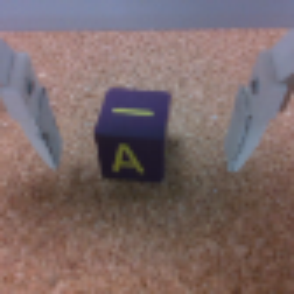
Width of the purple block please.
Approximately 3.2 centimetres.
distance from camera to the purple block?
The depth is 17.6 centimetres.
